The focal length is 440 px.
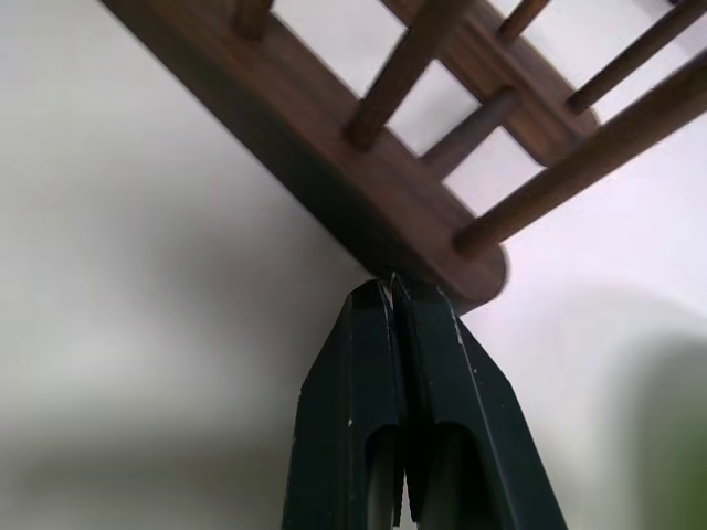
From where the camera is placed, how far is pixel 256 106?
0.110 meters

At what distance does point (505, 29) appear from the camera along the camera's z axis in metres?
0.181

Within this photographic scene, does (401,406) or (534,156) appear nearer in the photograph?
(401,406)

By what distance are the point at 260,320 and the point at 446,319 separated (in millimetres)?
46

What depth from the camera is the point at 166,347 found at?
0.295ft

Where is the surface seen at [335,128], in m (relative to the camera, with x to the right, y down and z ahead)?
(-0.003, -0.035, 0.110)

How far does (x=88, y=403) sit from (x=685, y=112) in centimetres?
10.9

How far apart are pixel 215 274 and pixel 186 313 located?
0.037ft

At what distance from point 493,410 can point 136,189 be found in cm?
8.9

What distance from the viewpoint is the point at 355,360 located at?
66 millimetres

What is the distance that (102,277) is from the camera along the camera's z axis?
90mm

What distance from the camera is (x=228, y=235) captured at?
10.5 centimetres

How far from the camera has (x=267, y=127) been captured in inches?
4.38

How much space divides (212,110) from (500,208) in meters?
0.080

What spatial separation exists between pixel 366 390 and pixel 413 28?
0.215 ft

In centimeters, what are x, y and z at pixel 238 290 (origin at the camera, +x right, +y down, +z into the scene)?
(-2.5, 0.6, 10.1)

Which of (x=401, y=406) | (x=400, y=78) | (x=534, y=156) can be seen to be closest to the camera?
(x=401, y=406)

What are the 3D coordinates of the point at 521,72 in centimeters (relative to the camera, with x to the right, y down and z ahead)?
(7.2, -8.0, 17.9)

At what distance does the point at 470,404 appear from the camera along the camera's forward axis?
0.060m

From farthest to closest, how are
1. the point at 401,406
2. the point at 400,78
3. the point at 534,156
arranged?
the point at 534,156, the point at 400,78, the point at 401,406

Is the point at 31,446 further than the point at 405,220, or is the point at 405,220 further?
the point at 405,220

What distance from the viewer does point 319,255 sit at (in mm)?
110

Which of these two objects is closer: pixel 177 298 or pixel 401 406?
pixel 401 406
